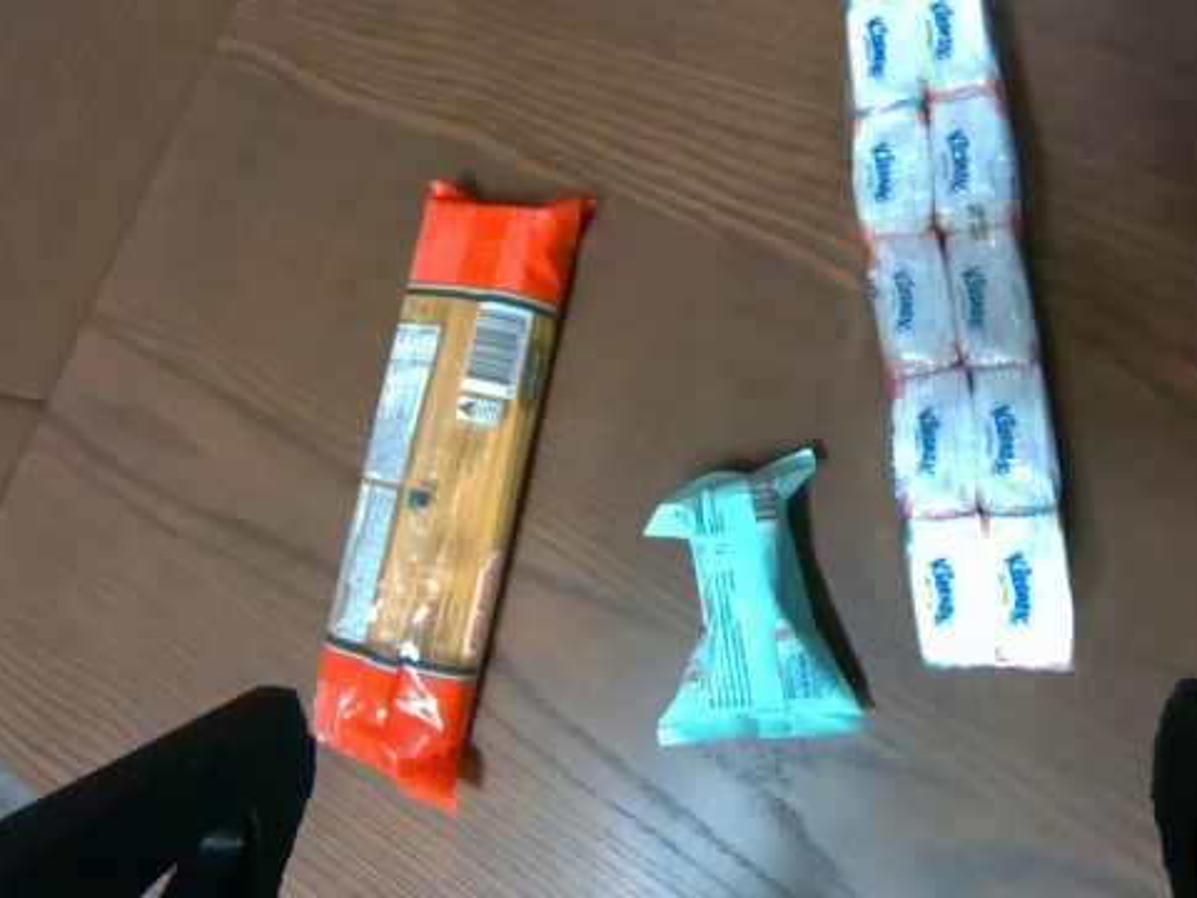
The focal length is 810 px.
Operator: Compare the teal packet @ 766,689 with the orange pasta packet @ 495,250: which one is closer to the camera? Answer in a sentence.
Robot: Between the teal packet @ 766,689 and the orange pasta packet @ 495,250, the one more in the foreground is the teal packet.
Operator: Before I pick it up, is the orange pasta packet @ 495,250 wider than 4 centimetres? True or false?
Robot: True
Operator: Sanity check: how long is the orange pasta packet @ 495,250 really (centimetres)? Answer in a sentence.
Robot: At full length, the orange pasta packet @ 495,250 measures close to 27.5 centimetres.
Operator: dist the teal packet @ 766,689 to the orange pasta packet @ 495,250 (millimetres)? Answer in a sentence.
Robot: From the teal packet @ 766,689 to the orange pasta packet @ 495,250 it is 242 millimetres.
